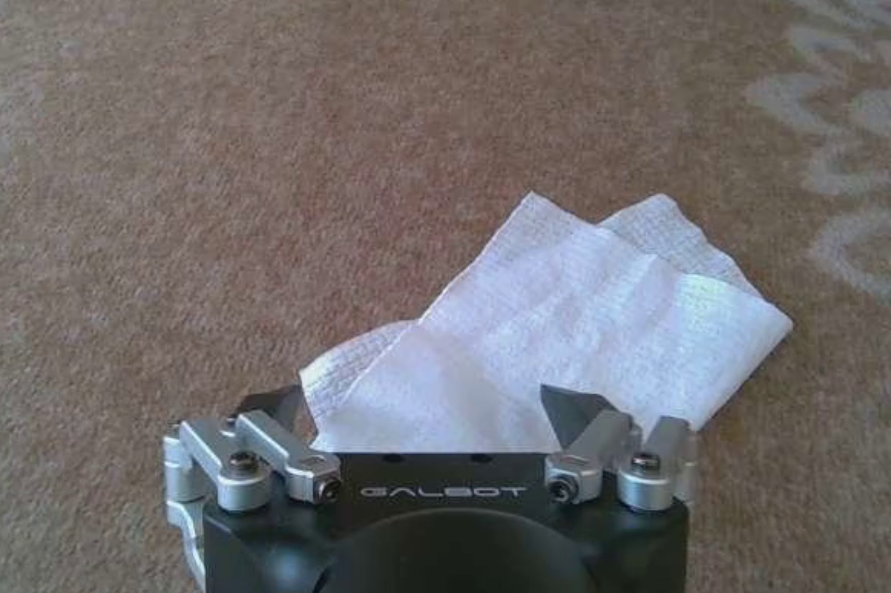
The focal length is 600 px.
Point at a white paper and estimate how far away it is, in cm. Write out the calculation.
Position in the image: (569, 328)
Endpoints: (391, 323), (792, 323)
Span in the image = 792 - 391 = 401 px
Real span: about 15.9 cm
Depth = focal length * real span / span in the image = 600 * 15.9 / 401 = 23.8 cm
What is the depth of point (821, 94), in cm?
30.9
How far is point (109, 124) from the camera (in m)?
0.312
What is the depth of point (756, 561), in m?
0.201
